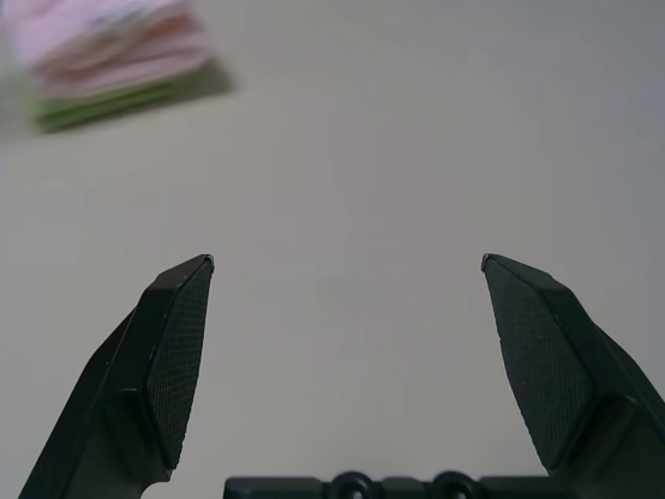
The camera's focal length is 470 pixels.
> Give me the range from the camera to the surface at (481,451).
0.230 m
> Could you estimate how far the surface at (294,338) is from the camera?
0.271 m
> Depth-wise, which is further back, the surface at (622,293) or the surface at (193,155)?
The surface at (193,155)
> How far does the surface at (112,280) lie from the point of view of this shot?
0.304 m
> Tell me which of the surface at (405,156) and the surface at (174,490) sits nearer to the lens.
The surface at (174,490)
